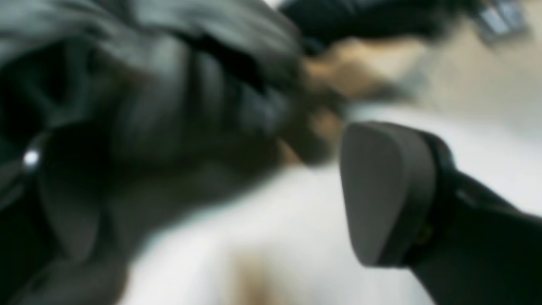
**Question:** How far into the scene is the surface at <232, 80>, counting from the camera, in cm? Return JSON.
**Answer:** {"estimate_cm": 15.4}

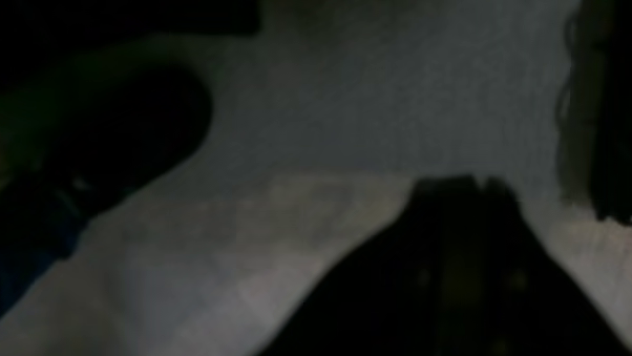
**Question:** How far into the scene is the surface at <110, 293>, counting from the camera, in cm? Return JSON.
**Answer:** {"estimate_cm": 112.0}

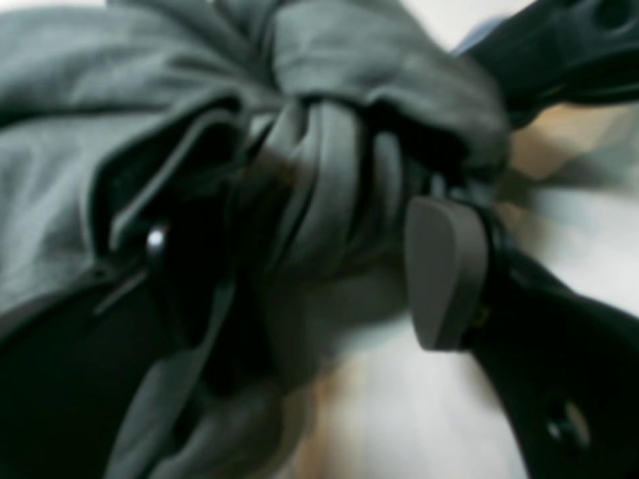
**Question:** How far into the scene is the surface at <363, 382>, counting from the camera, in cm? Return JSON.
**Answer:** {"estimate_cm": 13.2}

